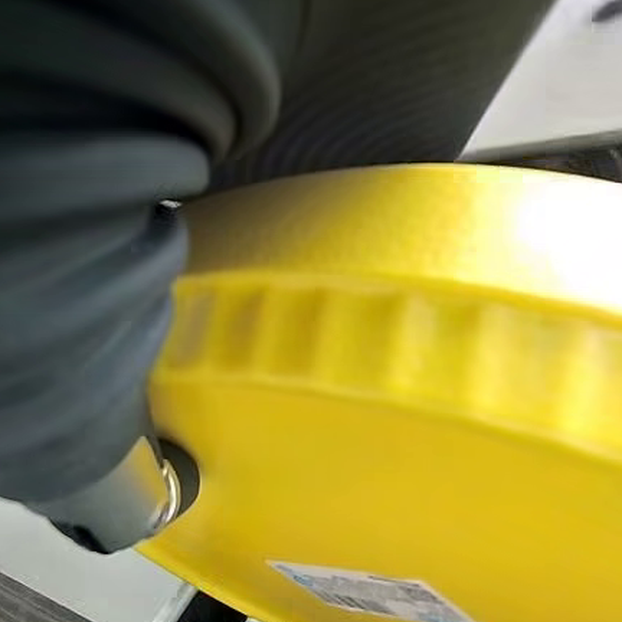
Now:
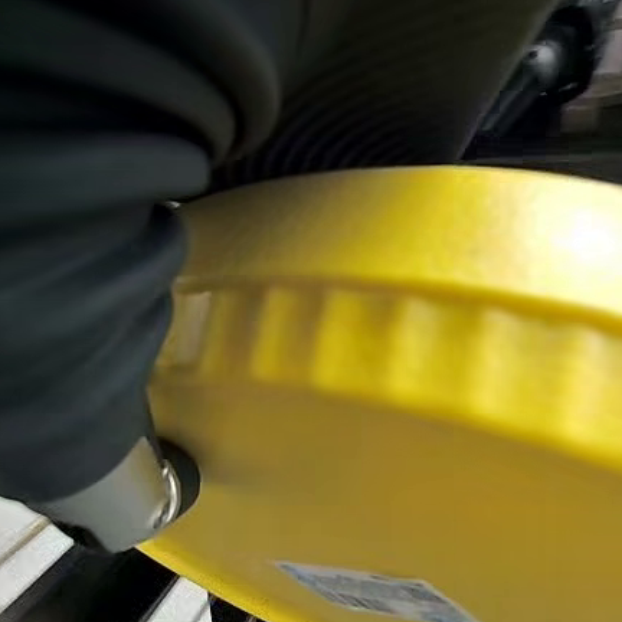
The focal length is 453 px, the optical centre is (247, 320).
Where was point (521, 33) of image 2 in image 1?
on the gripper
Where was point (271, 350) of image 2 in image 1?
moved
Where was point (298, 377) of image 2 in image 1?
moved
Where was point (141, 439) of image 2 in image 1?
on the gripper
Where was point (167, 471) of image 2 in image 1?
on the gripper
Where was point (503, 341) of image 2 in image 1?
moved
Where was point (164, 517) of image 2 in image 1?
on the gripper
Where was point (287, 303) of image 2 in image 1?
moved
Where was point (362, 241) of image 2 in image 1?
moved
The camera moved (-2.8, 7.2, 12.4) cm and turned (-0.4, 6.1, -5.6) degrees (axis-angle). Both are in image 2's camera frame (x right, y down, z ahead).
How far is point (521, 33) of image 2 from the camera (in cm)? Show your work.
Match in image 1: it moves with the camera, so can't triangulate
Estimated depth ≈ 7.4 cm
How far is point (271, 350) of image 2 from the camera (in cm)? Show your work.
Match in image 1: it moved, so can't triangulate
Estimated depth ≈ 7.8 cm
